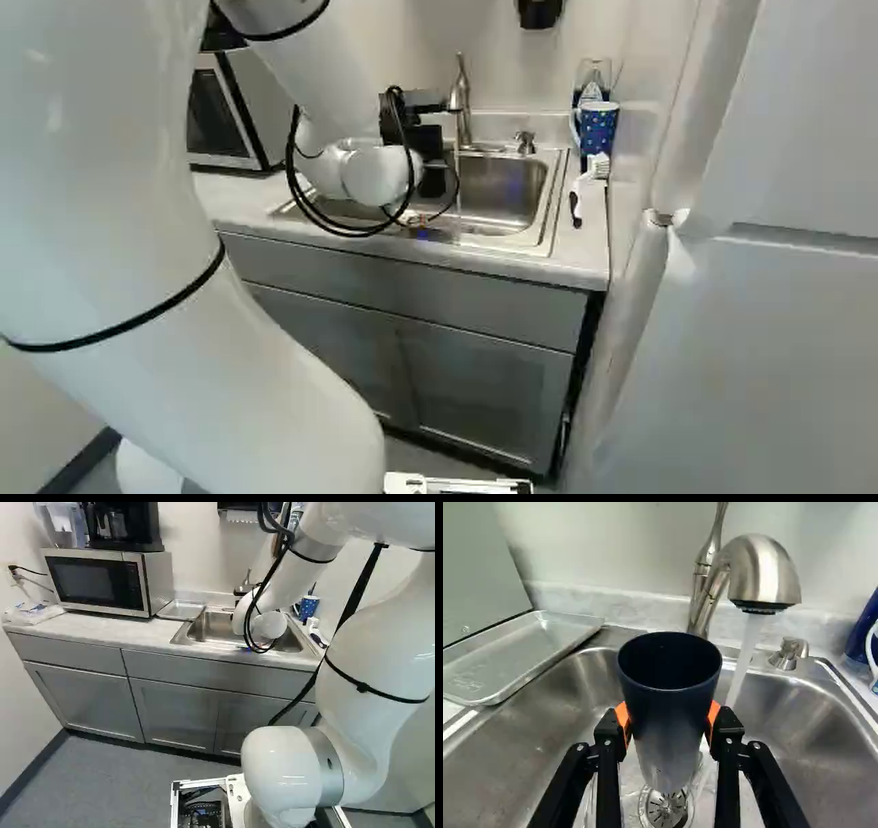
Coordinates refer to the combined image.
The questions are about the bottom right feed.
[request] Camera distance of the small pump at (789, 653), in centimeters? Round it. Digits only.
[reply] 33
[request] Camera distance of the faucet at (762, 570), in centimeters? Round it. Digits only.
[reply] 12
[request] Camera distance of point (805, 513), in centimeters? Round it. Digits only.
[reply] 29
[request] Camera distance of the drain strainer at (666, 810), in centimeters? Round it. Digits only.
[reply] 32
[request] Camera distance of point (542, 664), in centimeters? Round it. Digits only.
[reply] 28
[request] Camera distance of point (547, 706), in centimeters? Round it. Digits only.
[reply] 31
